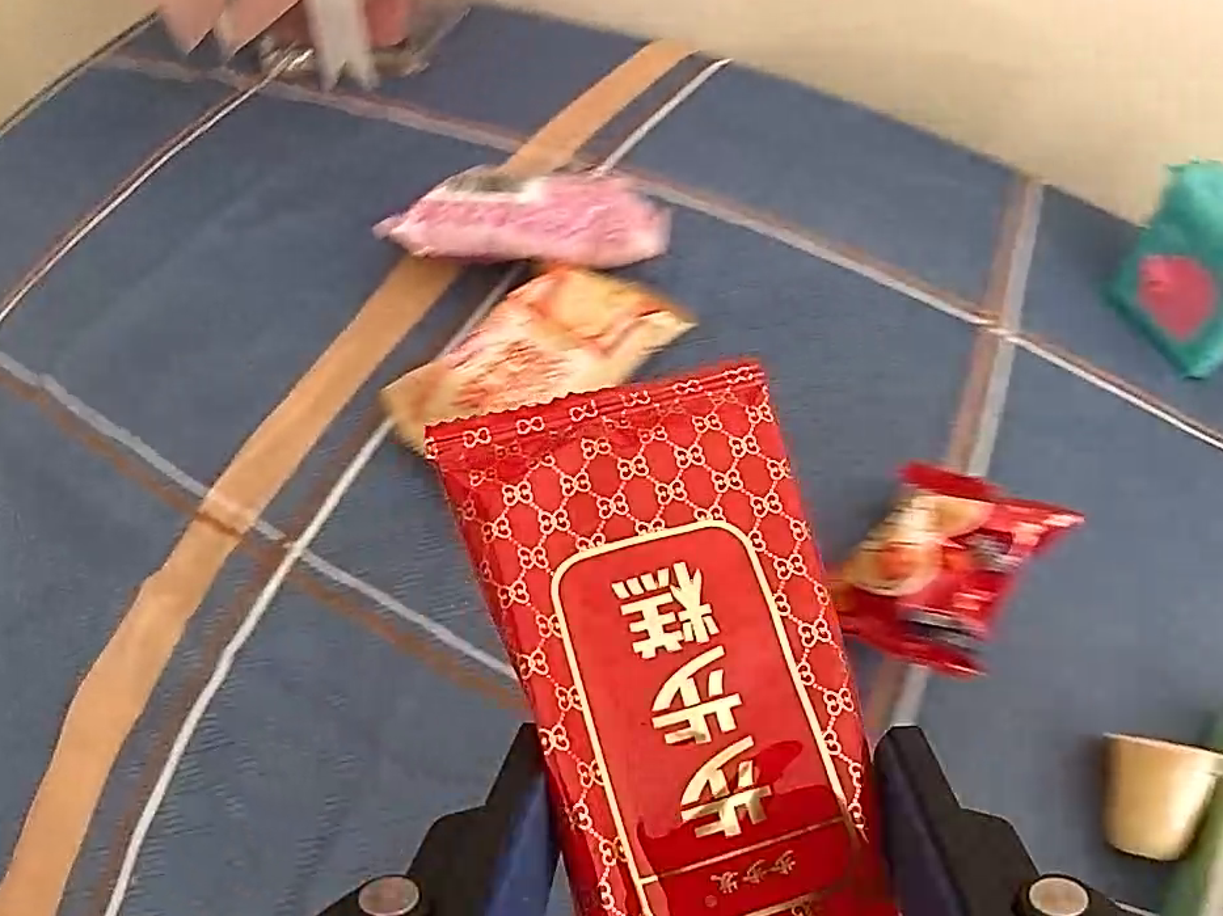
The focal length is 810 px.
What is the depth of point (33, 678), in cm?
19.5
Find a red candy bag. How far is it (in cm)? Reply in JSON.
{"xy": [924, 589], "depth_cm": 21.9}
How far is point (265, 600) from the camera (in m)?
0.227
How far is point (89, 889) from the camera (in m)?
0.171
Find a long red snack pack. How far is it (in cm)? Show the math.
Location: (633, 530)
Opposite edges: (546, 756), (849, 677)
Apparent size = √((849 - 546)² + (756 - 677)²) = 313 px
Real size ≈ 4.5 cm
Depth = focal length × real size / apparent size = 810 × 4.5 / 313 = 11.6 cm
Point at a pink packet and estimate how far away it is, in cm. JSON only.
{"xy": [480, 216], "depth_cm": 26.8}
